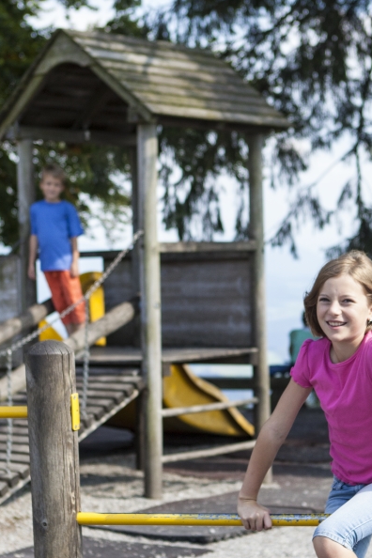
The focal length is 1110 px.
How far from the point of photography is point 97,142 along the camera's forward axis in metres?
11.1

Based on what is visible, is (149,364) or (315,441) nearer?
(149,364)

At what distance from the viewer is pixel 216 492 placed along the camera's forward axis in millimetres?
9086

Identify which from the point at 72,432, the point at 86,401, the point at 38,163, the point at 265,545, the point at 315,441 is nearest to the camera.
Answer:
the point at 72,432

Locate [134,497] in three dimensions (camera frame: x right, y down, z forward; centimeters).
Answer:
(-42, 179, 905)

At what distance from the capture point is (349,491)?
3.19 meters

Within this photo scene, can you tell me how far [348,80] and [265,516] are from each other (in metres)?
11.7

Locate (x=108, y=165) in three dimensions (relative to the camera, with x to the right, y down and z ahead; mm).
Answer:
(-1002, -1462, 14517)

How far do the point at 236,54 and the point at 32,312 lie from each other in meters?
5.88

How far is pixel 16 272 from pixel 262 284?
87.7 inches

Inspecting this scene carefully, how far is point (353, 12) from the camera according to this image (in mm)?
13982

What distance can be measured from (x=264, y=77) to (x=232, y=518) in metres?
11.5

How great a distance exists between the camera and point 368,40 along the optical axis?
14.1 meters

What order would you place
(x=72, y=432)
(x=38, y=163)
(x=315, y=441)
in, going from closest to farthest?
(x=72, y=432) → (x=315, y=441) → (x=38, y=163)

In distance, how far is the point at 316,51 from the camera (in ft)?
45.1

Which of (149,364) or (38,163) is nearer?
(149,364)

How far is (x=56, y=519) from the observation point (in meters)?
3.10

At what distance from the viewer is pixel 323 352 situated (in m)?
3.25

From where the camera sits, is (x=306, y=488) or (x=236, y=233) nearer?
(x=306, y=488)

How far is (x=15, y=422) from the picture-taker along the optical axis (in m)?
8.80

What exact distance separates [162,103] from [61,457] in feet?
20.4

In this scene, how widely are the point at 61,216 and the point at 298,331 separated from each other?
8495 mm

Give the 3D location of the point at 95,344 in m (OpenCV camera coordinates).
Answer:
(-0.86, 0.62, 10.55)
